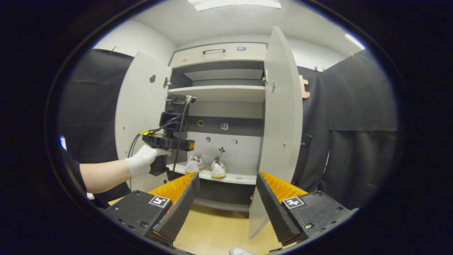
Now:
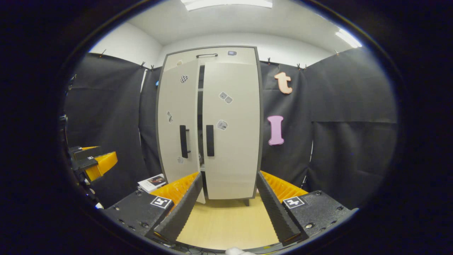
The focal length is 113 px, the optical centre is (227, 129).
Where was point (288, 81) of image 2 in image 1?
[305, 85]
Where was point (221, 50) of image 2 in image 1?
[229, 46]
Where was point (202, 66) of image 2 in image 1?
[209, 62]
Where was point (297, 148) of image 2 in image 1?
[312, 159]
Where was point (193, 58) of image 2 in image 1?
[199, 55]
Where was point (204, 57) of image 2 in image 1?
[210, 52]
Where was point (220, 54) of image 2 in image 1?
[228, 49]
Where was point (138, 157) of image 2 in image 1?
hidden
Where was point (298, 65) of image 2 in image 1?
[315, 68]
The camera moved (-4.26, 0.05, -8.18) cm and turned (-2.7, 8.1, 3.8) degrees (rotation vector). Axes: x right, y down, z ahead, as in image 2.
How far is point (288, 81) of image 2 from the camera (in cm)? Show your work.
In image 1: (305, 85)
Lens distortion: too large to triangulate
Depth ≈ 100.4 cm
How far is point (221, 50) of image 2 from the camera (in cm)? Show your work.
In image 1: (229, 46)
Lens distortion: too large to triangulate
Depth ≈ 47.4 cm
